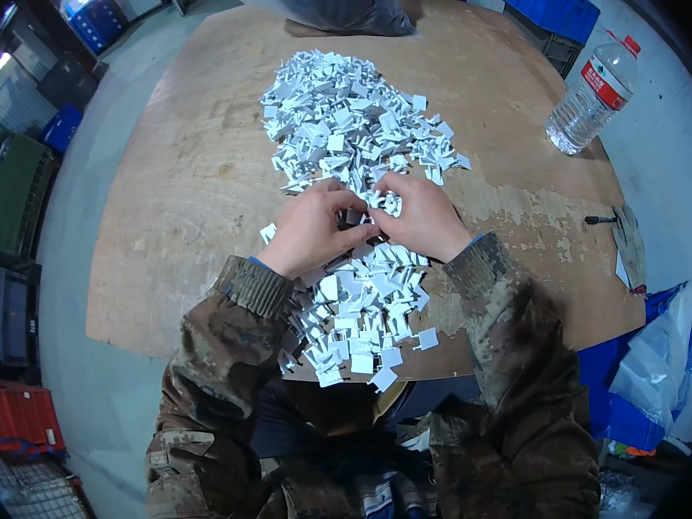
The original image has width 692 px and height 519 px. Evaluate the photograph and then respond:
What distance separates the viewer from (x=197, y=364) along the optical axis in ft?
0.807

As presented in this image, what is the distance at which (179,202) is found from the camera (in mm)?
395

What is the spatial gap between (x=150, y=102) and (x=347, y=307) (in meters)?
0.756

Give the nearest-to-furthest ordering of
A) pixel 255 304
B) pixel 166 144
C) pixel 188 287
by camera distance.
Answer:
pixel 255 304, pixel 188 287, pixel 166 144

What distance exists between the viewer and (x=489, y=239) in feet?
0.930

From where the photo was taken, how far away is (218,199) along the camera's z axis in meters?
0.391

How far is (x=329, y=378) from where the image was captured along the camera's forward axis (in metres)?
0.313

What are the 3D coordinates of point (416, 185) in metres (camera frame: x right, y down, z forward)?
(0.080, -0.083, 0.285)

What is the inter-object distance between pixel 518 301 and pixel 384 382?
18.7 centimetres

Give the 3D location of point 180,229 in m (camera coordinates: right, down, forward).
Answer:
(-0.276, -0.051, 0.382)

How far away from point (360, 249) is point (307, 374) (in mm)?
177

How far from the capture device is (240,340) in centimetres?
27.2

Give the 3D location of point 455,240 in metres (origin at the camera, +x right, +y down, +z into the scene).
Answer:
(0.122, -0.021, 0.278)

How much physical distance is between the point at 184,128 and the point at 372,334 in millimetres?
551

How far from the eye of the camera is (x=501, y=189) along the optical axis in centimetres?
37.3

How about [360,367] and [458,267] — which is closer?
[458,267]

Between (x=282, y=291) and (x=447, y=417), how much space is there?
0.987 feet

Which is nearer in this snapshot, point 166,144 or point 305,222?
point 305,222

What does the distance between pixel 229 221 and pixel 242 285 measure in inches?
6.10

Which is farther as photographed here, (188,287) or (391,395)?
(391,395)

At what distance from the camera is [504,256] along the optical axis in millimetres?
280

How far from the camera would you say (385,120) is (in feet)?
1.182

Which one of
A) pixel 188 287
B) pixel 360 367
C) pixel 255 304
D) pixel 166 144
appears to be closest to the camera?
pixel 255 304
